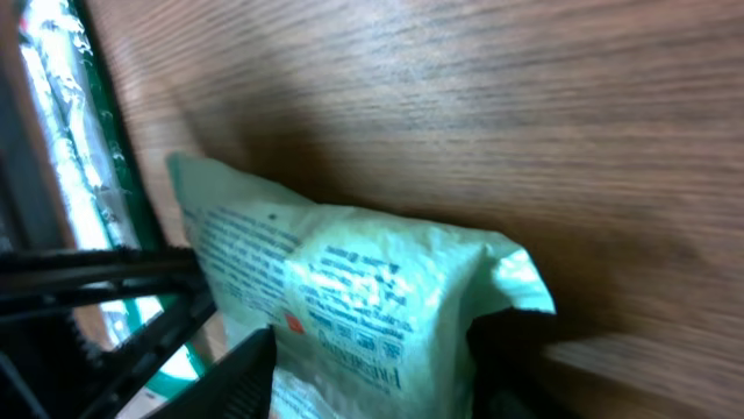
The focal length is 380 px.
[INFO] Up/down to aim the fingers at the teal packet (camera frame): up
